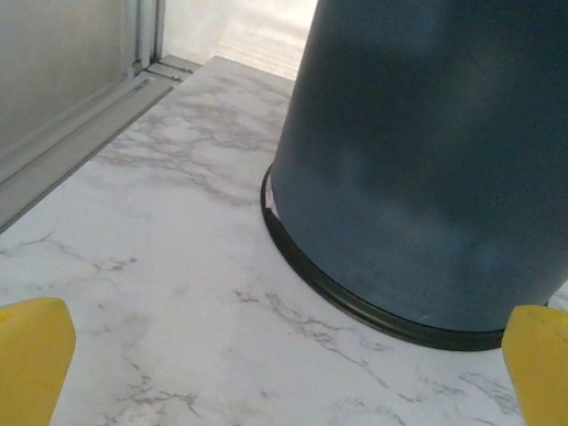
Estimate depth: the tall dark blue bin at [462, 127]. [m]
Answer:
around 0.182m
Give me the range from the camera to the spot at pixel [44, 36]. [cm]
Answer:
around 34.7cm
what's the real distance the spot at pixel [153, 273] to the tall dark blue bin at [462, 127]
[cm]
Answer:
around 18.7cm
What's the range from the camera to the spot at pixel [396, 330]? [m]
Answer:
around 0.260m
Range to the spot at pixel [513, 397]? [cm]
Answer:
around 25.0cm
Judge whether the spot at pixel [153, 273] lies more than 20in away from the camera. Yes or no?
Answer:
no
